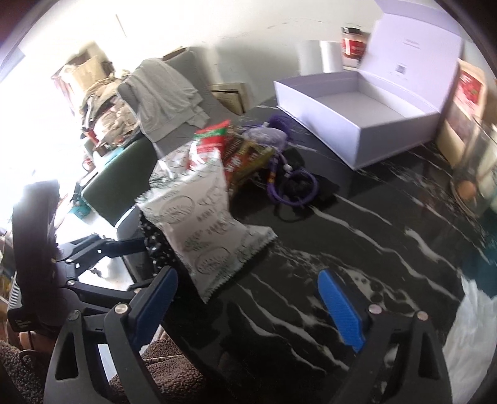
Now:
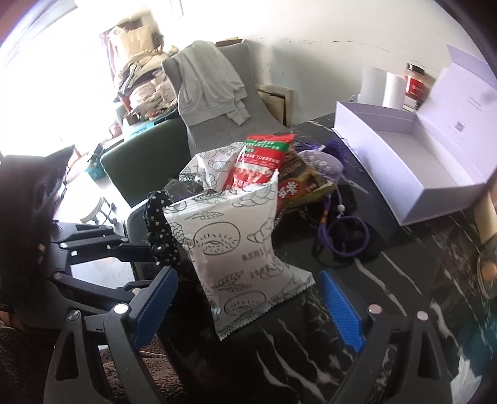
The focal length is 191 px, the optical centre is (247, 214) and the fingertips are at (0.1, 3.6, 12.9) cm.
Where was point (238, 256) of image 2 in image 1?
[194, 218]
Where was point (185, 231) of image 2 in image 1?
[154, 211]
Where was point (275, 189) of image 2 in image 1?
[219, 164]
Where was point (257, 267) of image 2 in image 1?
[211, 224]
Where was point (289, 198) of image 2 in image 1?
[236, 170]
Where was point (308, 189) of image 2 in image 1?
[250, 159]
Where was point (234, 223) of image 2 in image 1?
[187, 195]
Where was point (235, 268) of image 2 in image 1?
[194, 229]
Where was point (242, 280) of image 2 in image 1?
[203, 238]
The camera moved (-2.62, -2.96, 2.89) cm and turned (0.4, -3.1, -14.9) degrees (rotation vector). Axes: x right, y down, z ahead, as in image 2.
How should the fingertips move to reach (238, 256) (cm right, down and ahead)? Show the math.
Same point in image 1: (194, 218)
Lens distortion: small
Without the rotation = (194, 218) rotated by (-0.4, 3.1, 14.9) degrees = (205, 207)
Disparity in y = 207 - 256 = -49 px
Pixels from centre = 207 - 214 = -7 px
Depth = (focal length × move down - pixels from centre × move ahead) / disparity = (191 × (-2.96) - (-7) × 2.89) / (-49) = (-565.36 - (-20.23)) / (-49) = -545.13 / (-49) = 11.1 cm
Right of the camera = (x - centre x) × depth / focal length = (238 - 247) × 11.1 / 191 = -0.5 cm
Down from the camera = (y - centre y) × depth / focal length = (256 - 214) × 11.1 / 191 = 2.4 cm
Offset = (right, down, depth) - fingertips = (-0.5, 2.4, 11.1) - (0.1, 3.6, 12.9) = (-0.6, -1.2, -1.8) cm
Between the fingers? maybe
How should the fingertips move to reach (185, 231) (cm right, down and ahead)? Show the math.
Same point in image 1: (154, 211)
Lens distortion: small
Without the rotation = (154, 211) rotated by (-0.4, 3.1, 14.9) degrees = (170, 190)
Disparity in y = 190 - 231 = -41 px
Pixels from centre = 190 - 214 = -24 px
Depth = (focal length × move down - pixels from centre × move ahead) / disparity = (191 × (-2.96) - (-24) × 2.89) / (-41) = (-565.36 - (-69.36)) / (-41) = -496 / (-41) = 12.1 cm
Right of the camera = (x - centre x) × depth / focal length = (185 - 247) × 12.1 / 191 = -3.9 cm
Down from the camera = (y - centre y) × depth / focal length = (231 - 214) × 12.1 / 191 = 1.1 cm
Offset = (right, down, depth) - fingertips = (-3.9, 1.1, 12.1) - (0.1, 3.6, 12.9) = (-4.0, -2.5, -0.8) cm
Between the fingers? no
